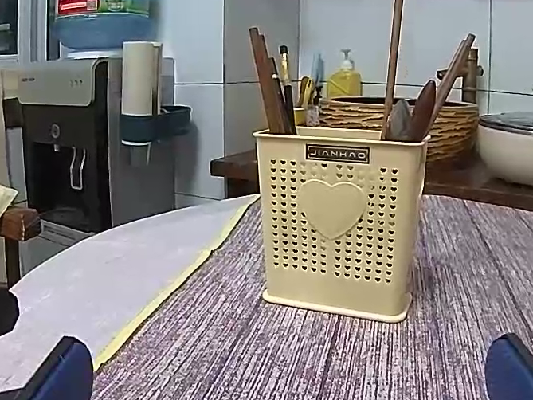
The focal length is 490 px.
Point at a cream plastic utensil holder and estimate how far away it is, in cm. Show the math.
Position in the image: (338, 190)
Endpoints: (262, 217), (416, 229)
Size in pixels = sqrt((416 - 262)^2 + (229 - 217)^2) = 154 px
True size: about 13.2 cm
Depth = focal length * true size / size in pixels = 490 * 13.2 / 154 = 42.0 cm
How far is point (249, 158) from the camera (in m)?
1.189
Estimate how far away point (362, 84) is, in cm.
142.7
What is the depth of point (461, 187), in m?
0.908
